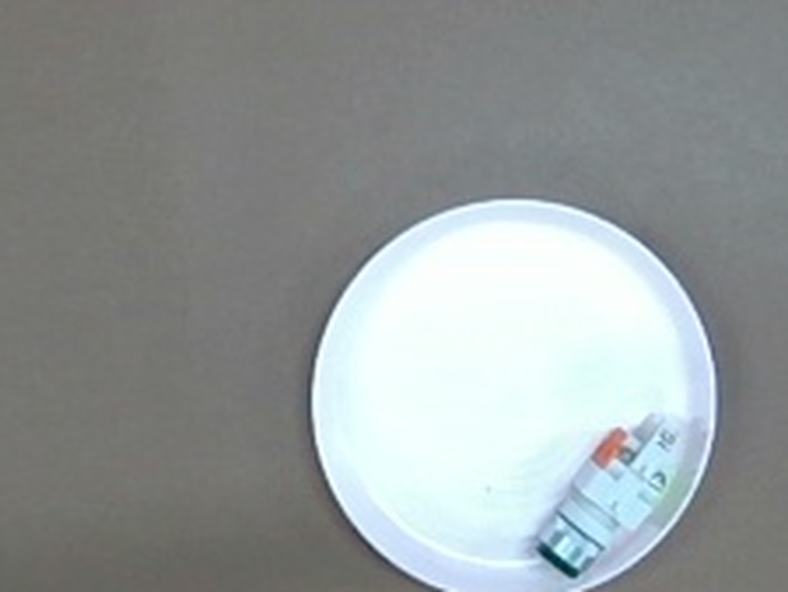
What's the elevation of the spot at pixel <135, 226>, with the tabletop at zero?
about 0.0 inches
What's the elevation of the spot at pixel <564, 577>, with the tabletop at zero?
about 0.9 inches
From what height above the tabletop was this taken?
about 25.0 inches
